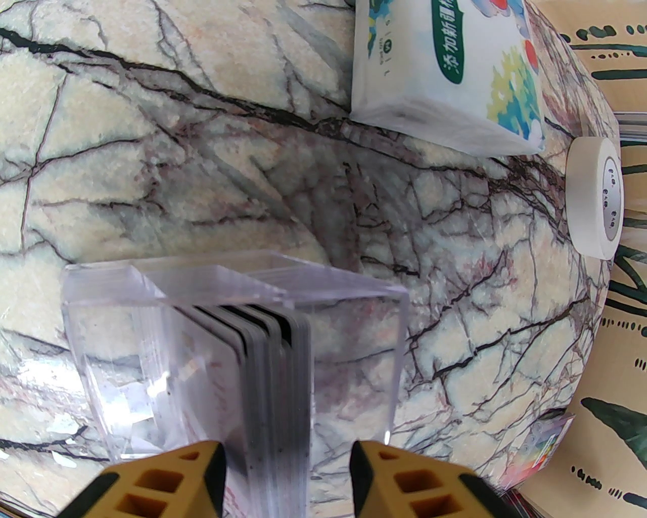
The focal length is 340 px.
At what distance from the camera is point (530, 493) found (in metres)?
0.29

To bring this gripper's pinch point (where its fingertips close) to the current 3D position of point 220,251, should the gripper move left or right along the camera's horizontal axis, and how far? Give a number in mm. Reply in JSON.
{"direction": "left", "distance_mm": 32}

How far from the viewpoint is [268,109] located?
13.3 cm

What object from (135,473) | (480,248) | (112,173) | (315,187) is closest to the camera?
(135,473)

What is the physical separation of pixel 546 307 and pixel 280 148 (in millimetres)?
256

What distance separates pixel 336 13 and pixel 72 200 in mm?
149

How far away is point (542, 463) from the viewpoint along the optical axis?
0.964 feet

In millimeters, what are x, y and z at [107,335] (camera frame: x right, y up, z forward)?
(-80, -32, 129)

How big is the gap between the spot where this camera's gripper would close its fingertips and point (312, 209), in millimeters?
92

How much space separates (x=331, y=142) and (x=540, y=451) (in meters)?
0.43

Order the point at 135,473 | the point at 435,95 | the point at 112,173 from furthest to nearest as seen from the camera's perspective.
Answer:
1. the point at 112,173
2. the point at 435,95
3. the point at 135,473

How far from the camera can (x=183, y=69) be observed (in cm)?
11.9

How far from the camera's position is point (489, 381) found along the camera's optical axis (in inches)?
8.39

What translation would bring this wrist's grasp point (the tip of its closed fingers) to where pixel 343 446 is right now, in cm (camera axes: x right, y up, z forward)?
(2.9, -6.1, 8.9)

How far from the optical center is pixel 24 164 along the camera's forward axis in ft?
0.34

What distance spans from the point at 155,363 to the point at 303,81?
0.461 feet

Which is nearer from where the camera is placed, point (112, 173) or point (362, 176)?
point (112, 173)

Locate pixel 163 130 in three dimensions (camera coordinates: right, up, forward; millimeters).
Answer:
(-52, 53, 122)

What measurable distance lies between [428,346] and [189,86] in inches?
7.21

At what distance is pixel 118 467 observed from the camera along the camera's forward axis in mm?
62

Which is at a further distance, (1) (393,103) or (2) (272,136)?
(2) (272,136)

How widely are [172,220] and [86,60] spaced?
0.278ft

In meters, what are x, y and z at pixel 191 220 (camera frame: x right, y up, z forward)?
(-0.041, 0.016, 0.132)

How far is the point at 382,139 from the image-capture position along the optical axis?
5.94 inches

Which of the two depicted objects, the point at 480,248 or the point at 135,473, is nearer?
the point at 135,473

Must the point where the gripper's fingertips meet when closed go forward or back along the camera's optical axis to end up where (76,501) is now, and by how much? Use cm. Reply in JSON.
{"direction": "back", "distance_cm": 4.6}

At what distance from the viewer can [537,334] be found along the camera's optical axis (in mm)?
227
